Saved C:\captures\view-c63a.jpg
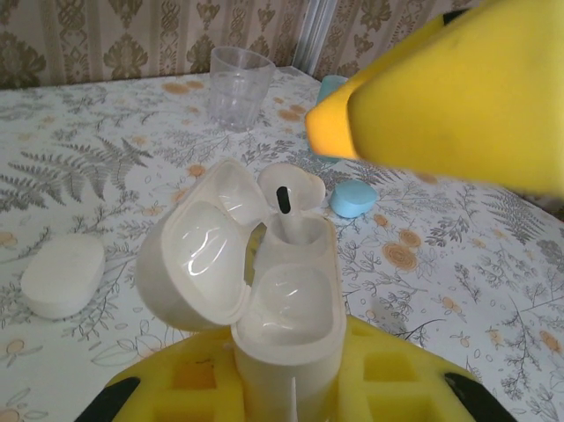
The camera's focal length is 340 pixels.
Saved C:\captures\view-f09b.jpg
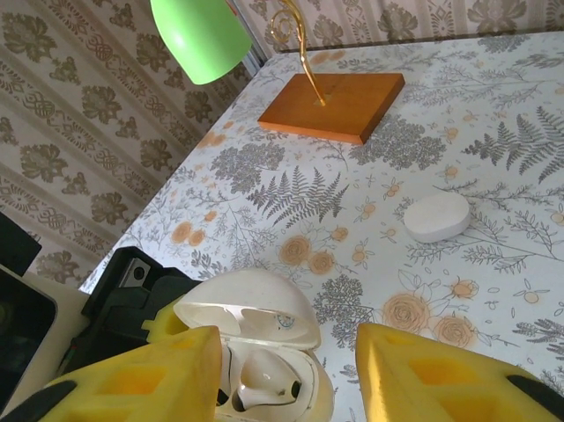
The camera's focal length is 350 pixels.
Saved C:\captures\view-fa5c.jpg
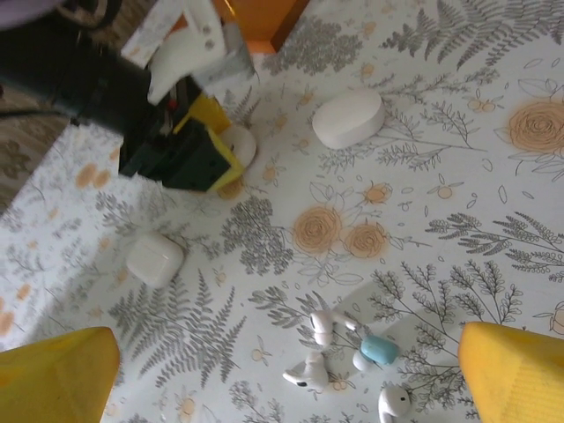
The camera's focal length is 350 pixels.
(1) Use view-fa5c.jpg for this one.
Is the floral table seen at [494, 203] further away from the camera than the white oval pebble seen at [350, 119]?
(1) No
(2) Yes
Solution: (1)
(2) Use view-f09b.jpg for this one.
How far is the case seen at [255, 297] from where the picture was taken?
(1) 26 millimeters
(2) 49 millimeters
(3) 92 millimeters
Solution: (3)
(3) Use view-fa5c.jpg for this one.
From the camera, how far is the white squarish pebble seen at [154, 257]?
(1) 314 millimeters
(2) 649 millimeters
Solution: (1)
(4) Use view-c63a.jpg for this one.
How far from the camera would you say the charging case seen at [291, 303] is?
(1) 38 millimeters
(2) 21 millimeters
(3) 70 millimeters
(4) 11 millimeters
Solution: (3)
